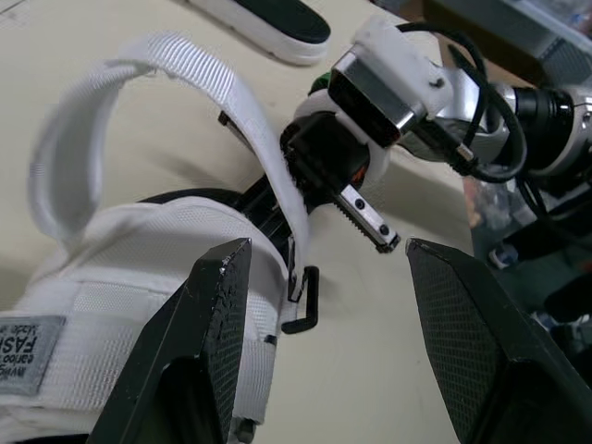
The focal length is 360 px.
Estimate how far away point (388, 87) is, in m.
0.148
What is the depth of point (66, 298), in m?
0.102
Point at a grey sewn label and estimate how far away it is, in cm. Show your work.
Pixel: (28, 338)
Endpoints: (32, 316), (32, 395)
Span in pixels = 395 - 316 = 79 px
Actual span: about 2.0 cm
Distance from the camera = focal length * actual span / span in pixels = 360 * 2.0 / 79 = 9.1 cm
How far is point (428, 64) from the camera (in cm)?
14.4
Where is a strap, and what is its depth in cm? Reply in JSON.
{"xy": [67, 166], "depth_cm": 10.0}
